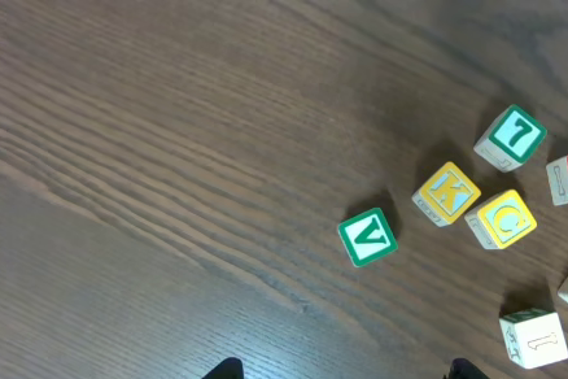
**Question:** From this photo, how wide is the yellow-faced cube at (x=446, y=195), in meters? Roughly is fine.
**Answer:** About 0.03 meters.

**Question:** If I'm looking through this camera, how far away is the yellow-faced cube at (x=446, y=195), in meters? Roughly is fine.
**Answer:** The camera is 0.27 meters from the yellow-faced cube at (x=446, y=195).

